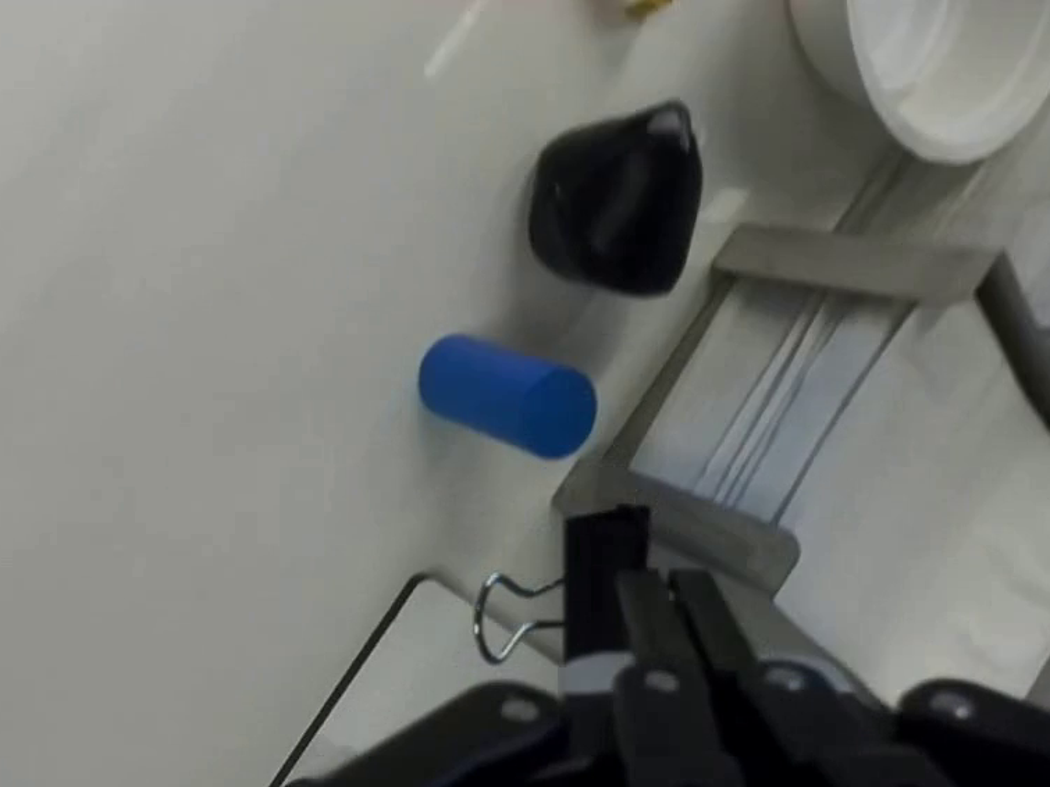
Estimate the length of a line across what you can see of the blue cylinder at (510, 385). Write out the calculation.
True span ≈ 2.7 cm
Edges: (493, 436), (521, 353)
Span in pixels = √((521 - 493)² + (436 - 353)²) = 88 px
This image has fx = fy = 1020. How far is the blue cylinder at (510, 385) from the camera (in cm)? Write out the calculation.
Distance = focal length · true span / span in pixels = 1020 · 2.7 / 88 = 31.3 cm
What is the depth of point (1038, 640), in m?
0.41
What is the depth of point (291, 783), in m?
0.37
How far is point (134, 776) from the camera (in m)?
0.33
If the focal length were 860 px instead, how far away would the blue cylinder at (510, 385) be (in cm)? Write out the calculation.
Distance = focal length · true span / span in pixels = 860 · 2.7 / 88 = 26.4 cm
